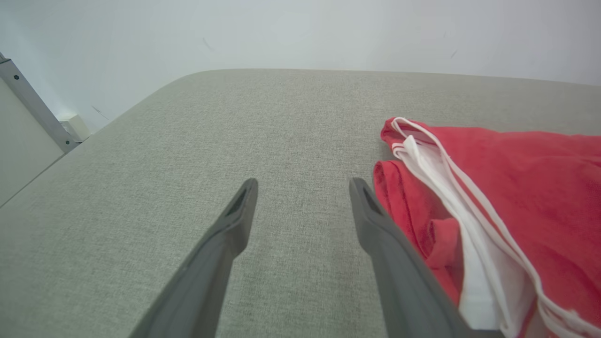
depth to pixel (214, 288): 6.6 cm
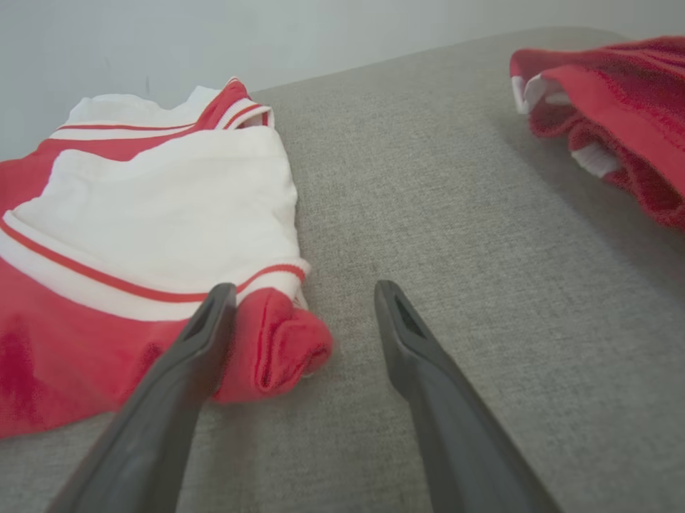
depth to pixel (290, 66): 46.4 cm
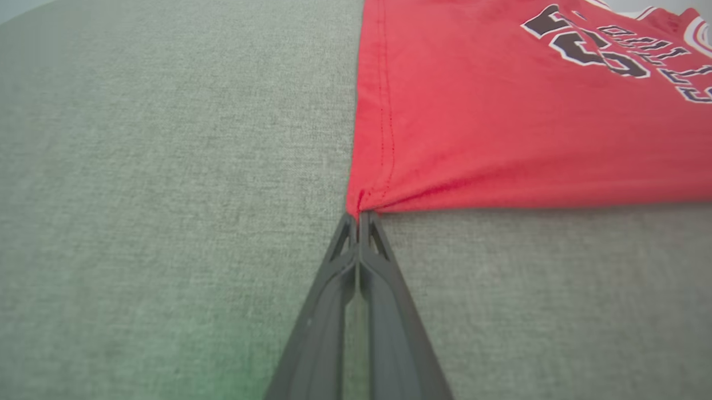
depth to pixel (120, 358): 8.1 cm
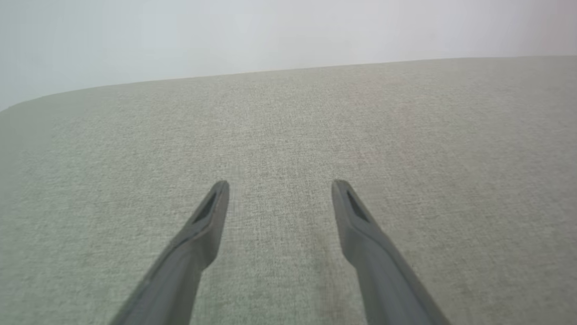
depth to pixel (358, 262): 7.9 cm
